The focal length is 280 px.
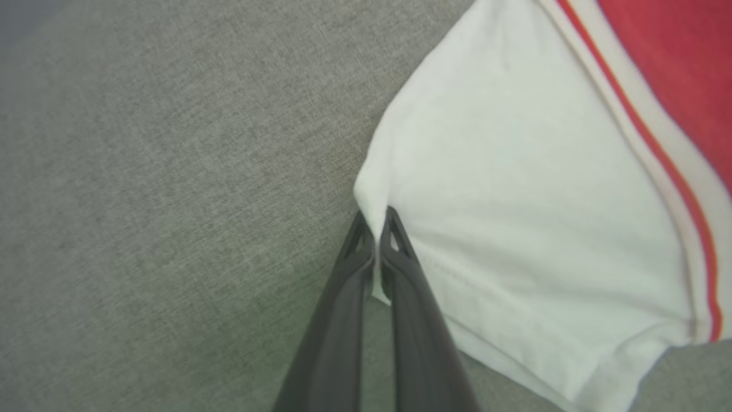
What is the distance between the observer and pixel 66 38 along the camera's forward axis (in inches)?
4.32

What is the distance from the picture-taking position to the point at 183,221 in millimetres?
100

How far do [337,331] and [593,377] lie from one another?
0.099 meters

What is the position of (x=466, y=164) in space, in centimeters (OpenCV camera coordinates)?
(3.6, -1.2, 10.0)

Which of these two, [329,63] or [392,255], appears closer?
[392,255]

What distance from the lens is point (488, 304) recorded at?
0.098 metres

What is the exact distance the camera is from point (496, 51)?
0.332 ft

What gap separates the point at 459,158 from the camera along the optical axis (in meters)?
0.100

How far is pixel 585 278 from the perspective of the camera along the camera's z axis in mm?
97

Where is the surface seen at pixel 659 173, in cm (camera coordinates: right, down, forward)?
(10.5, -0.8, 9.4)

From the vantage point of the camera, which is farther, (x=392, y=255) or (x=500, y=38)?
(x=500, y=38)

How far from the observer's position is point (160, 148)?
0.334 ft

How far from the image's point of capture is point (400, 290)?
0.231 ft

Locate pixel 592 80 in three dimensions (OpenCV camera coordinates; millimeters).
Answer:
(83, -43, 99)

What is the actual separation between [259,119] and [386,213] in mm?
58

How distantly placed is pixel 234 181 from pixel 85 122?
6.6cm

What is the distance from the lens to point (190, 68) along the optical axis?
0.104 metres

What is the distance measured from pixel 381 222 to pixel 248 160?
2.09 inches

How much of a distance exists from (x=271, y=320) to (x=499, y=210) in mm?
89
